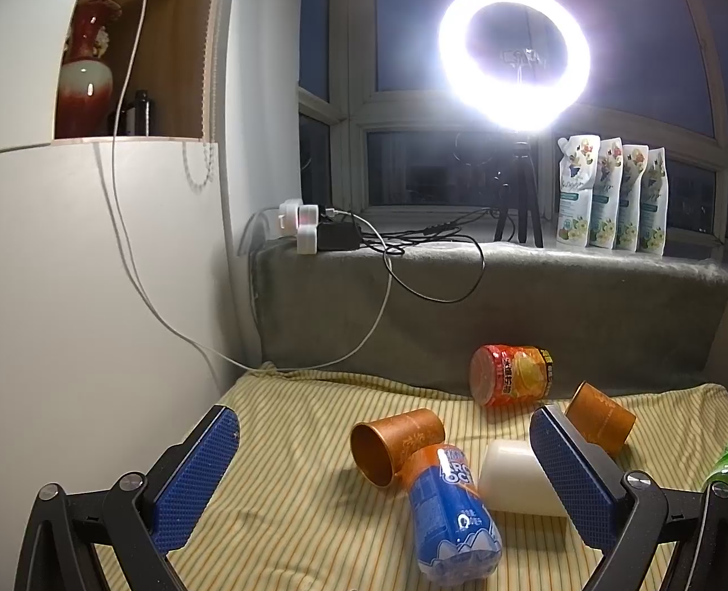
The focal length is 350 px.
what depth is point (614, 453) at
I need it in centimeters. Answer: Approximately 28.8cm
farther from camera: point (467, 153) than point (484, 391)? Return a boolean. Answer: True
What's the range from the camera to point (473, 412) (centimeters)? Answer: Approximately 42.5cm
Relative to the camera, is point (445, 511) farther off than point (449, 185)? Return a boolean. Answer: False
